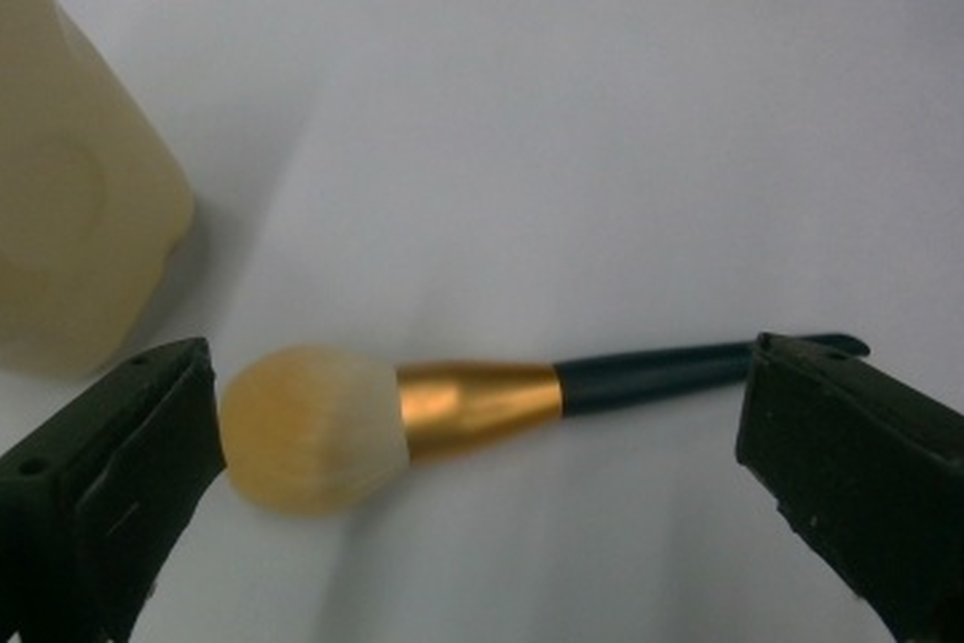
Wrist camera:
How long is the gold ferrule physically, in inches? Number only.
1.8
Tell me the width of the gold ferrule in the real world. (in inches) Number only.
0.9
Quick one: depth of the makeup brush, in inches? Number only.
5.9
